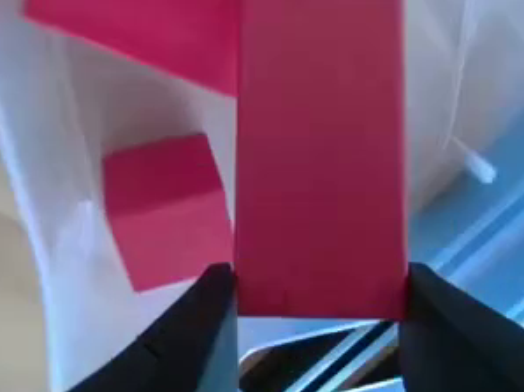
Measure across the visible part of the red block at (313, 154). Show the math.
Actual size ≈ 2.9 cm
Endpoints: (238, 154), (403, 154)
Apparent size = 403 - 238 = 165 px
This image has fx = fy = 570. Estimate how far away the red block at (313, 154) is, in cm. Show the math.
Depth = focal length * actual size / apparent size = 570 * 2.9 / 165 = 10.0 cm
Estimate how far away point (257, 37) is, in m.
0.102
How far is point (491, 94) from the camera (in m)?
0.202
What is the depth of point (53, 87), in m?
0.161
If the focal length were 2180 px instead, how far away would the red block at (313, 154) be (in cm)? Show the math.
Depth = focal length * actual size / apparent size = 2180 * 2.9 / 165 = 38.3 cm
